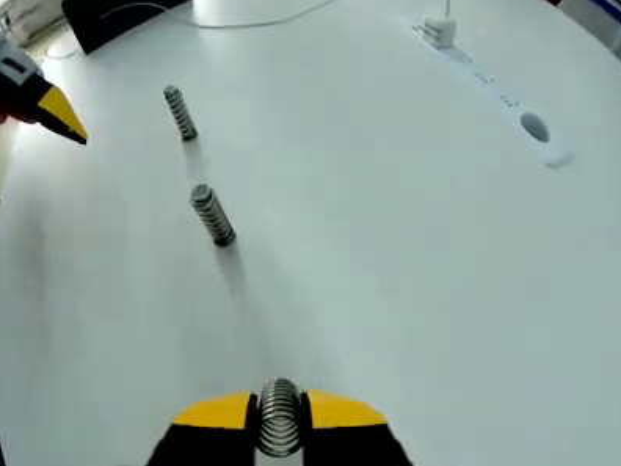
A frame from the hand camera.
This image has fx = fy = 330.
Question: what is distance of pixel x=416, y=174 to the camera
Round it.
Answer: 10 inches

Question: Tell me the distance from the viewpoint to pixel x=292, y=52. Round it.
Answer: 14 inches

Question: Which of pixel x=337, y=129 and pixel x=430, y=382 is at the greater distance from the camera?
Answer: pixel x=337, y=129

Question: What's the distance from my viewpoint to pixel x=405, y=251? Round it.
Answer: 9 inches

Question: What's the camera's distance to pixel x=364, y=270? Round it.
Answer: 9 inches

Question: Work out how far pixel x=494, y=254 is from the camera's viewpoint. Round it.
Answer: 9 inches

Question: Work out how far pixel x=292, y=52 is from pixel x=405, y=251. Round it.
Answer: 11 inches

